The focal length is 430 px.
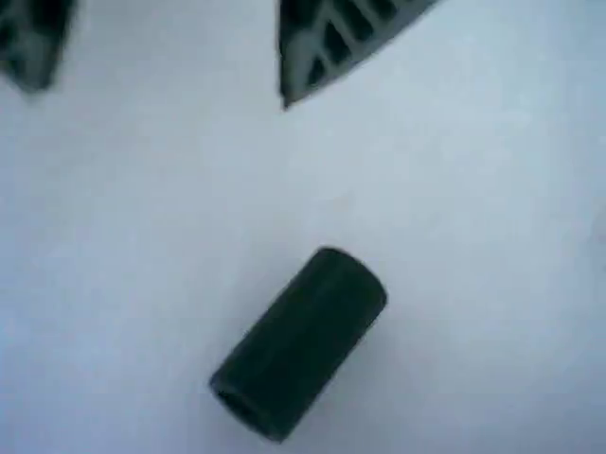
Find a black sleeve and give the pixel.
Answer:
(298, 340)

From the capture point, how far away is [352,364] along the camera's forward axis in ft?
0.770
